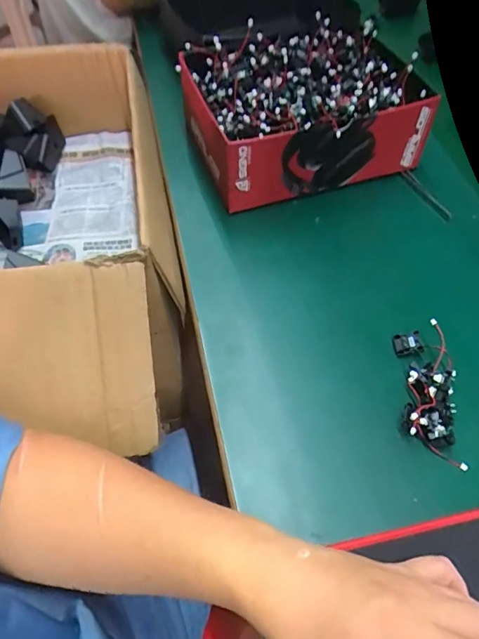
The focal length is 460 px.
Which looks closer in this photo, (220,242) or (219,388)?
(219,388)

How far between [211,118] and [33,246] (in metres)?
0.27

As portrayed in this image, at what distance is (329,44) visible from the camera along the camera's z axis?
0.54m

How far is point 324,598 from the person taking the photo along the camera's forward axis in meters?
0.26

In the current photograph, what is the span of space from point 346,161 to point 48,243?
0.37 metres

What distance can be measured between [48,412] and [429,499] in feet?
1.08

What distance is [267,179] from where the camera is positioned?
486 mm

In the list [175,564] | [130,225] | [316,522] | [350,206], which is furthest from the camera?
[130,225]

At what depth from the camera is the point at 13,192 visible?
0.59m

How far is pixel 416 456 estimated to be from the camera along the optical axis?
0.37 meters

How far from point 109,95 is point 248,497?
2.076ft

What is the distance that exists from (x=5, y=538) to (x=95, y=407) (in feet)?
0.43

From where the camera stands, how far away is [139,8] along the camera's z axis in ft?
2.19

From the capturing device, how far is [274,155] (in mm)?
466

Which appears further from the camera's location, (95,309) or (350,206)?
(350,206)

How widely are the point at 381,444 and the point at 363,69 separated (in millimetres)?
415

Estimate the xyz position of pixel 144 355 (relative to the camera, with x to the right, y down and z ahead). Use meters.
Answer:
(-0.087, 0.033, 0.424)

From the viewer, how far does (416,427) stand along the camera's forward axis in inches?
14.42

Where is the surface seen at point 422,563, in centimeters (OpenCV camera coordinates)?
(12.0, 16.0, 30.3)

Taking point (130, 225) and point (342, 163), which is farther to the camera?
point (130, 225)

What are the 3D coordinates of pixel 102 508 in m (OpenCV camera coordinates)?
(-0.094, 0.130, 0.316)

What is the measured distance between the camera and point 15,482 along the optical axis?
320 millimetres

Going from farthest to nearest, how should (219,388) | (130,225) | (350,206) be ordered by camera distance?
(130,225) → (350,206) → (219,388)
